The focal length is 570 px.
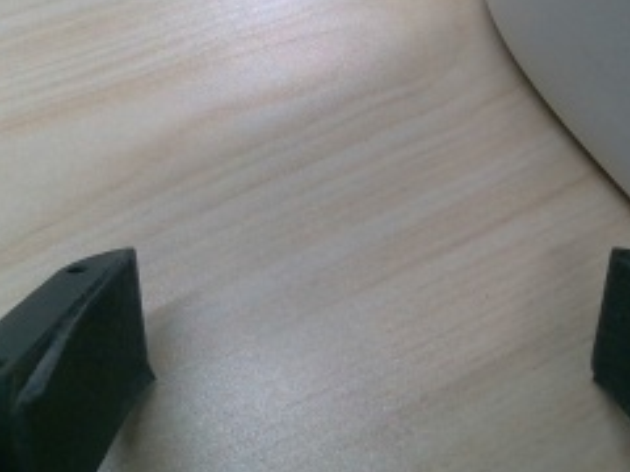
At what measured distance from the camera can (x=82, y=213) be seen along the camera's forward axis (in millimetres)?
131

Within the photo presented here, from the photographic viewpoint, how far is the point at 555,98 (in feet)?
0.470

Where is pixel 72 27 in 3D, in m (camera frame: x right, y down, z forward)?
(-0.065, -0.056, 0.153)

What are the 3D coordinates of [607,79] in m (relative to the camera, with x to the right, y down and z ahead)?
(0.066, -0.035, 0.129)

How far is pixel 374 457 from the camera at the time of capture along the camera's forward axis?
10.8 cm

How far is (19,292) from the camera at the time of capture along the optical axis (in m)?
0.122

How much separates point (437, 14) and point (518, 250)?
0.236 ft

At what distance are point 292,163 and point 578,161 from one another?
0.070 m

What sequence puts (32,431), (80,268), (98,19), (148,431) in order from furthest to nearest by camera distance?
(98,19) → (148,431) → (80,268) → (32,431)

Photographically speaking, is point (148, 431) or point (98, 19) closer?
point (148, 431)

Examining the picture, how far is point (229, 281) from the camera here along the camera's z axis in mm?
125

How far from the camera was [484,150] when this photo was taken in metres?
0.139

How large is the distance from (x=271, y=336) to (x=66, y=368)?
0.176 feet

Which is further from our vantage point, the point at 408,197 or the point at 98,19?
the point at 98,19

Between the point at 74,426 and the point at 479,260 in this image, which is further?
the point at 479,260

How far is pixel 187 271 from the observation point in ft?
0.412

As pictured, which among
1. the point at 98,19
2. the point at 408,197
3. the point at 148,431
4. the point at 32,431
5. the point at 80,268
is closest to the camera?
the point at 32,431

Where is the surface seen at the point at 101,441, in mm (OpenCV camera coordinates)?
(-30, 29, 80)

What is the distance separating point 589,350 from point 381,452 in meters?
0.049

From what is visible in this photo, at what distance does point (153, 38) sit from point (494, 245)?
10.2 centimetres

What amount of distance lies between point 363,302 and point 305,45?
0.074 metres

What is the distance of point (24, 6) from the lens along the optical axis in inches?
6.18

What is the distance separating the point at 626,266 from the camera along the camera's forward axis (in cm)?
8.8
